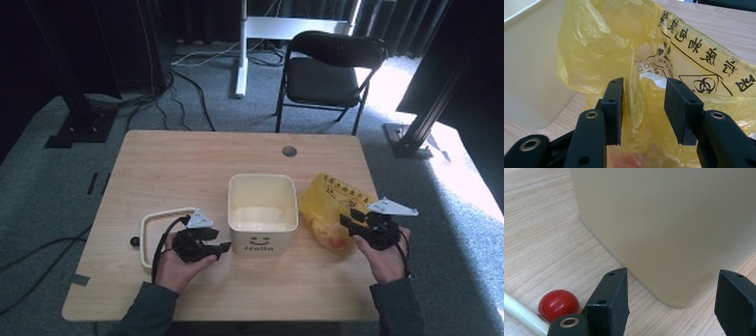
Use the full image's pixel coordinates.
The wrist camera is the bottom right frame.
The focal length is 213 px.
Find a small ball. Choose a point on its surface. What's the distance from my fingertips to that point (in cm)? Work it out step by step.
Where the fingertips would meet: pixel (671, 293), depth ≈ 11.4 cm
Small ball: pixel (560, 304), depth ≈ 13.2 cm
Forward = object depth - fingertip depth = 13.2 - 11.4 = 1.8 cm
Right of the fingertips ≈ -6.8 cm
Down from the fingertips ≈ 0.8 cm
Straight-line distance = √(forward² + right² + down²) = √(1.8² + (-6.8)² + 0.8²) = 7.1 cm
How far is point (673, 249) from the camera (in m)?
0.12
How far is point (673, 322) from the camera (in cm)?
16.2
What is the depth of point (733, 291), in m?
0.09
